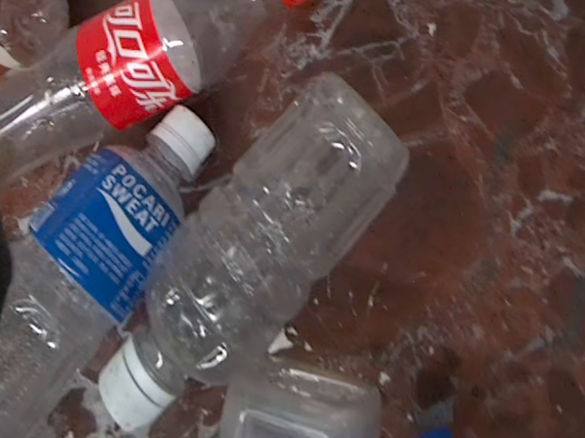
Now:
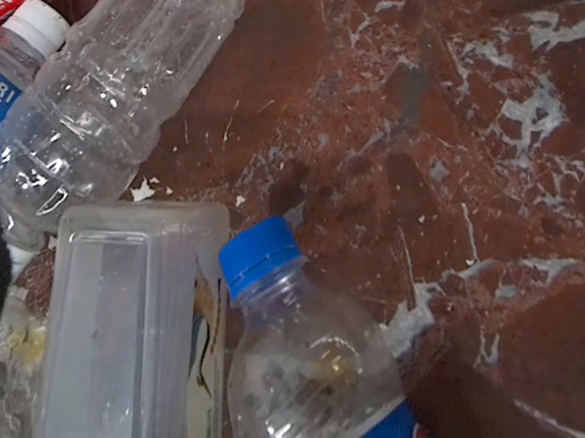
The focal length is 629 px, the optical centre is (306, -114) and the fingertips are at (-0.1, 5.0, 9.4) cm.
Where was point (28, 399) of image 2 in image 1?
out of view
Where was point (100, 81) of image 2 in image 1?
[270, 235]
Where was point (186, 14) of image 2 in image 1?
[361, 180]
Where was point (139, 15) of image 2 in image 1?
[316, 173]
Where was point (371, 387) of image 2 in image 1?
out of view
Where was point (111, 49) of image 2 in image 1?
[285, 205]
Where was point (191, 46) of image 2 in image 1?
[358, 211]
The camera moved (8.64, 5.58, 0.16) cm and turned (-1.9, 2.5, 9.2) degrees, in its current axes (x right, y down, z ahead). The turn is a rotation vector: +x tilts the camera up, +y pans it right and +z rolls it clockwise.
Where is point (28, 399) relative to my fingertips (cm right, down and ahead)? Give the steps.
Match in image 1: out of view, so can't triangulate
Estimated depth ≈ 25.3 cm
Right of the camera ≈ -11.2 cm
Down from the camera ≈ 19.3 cm
From the fingertips = (right, down, depth) - fingertips = (-11.2, 19.3, 25.3) - (-0.1, 5.0, 9.4) = (-11.1, 14.3, 15.9) cm
Would the fingertips close on that exact spot? no
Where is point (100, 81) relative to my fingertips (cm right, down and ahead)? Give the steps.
Match in image 1: (270, 235)
Lens distortion: small
Corrected for the turn = (270, 235) rotated by (1.9, -2.5, -9.2) degrees = (297, 212)
Parallax in x = 297 - 100 = 197 px
Pixels from centre = 297 - 306 = -9 px
Depth = (focal length × move right - pixels from centre × move ahead) / parallax = (629 × 8.64 - (-9) × 0.16) / 197 = (5434.56 - (-1.44)) / 197 = 5436 / 197 = 27.6 cm
Right of the camera ≈ -9.0 cm
Down from the camera ≈ 8.0 cm
From the fingertips = (right, down, depth) - fingertips = (-9.0, 8.0, 27.6) - (-0.1, 5.0, 9.4) = (-8.9, 3.0, 18.2) cm
Would the fingertips close on that exact spot? no
